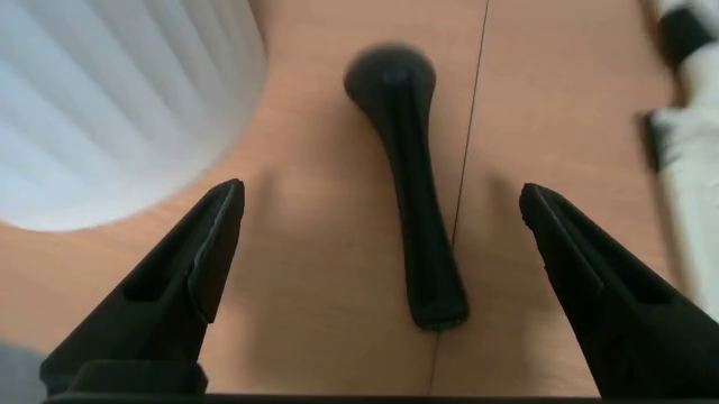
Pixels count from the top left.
1. Let me know the depth of the spot at (253,51). [centimetres]
approx. 19 cm
2. I'd like to know the distance between the black spoon seen at (404,192) and the spot at (433,319). [centimetres]
approx. 5 cm
3. what's the real distance the spot at (700,164) to the spot at (410,35)
[centimetres]
approx. 16 cm
